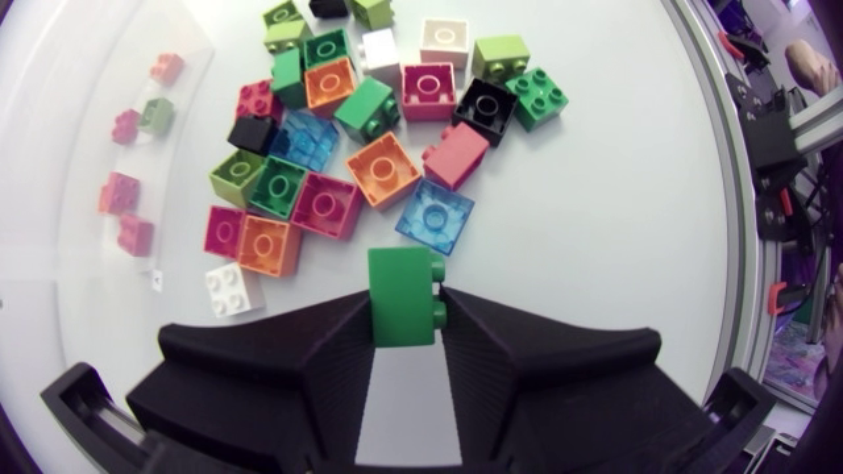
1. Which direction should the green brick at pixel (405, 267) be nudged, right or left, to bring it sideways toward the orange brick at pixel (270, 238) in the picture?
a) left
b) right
a)
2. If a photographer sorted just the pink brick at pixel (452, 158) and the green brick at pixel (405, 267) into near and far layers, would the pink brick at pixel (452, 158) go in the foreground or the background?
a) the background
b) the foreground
a)
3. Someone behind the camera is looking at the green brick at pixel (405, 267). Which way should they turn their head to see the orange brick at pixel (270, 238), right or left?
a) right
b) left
b)
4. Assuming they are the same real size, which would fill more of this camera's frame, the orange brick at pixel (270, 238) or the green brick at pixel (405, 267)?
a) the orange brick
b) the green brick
b)
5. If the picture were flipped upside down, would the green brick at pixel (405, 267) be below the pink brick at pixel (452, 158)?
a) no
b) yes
a)
